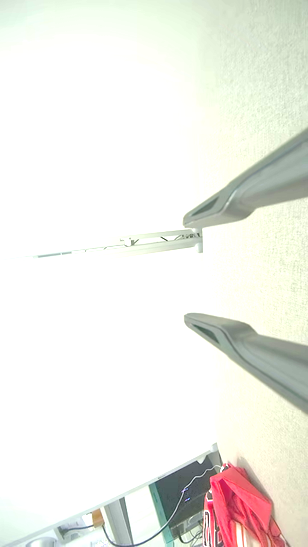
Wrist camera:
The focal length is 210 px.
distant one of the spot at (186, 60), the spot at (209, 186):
The spot at (186, 60).
